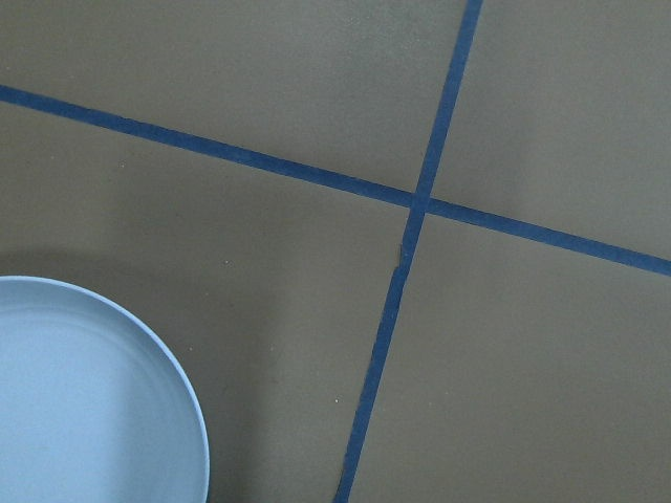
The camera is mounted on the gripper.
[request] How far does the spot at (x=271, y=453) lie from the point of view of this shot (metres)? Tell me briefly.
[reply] Roughly 0.324m.
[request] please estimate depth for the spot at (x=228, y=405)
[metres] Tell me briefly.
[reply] Somewhere near 0.322m.
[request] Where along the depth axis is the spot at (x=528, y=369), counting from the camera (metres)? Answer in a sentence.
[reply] Its depth is about 0.325m.
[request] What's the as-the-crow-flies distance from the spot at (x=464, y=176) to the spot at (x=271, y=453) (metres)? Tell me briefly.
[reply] About 0.224m.
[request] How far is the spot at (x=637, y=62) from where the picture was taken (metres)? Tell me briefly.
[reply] Approximately 0.318m.
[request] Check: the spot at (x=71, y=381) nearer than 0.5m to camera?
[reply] yes
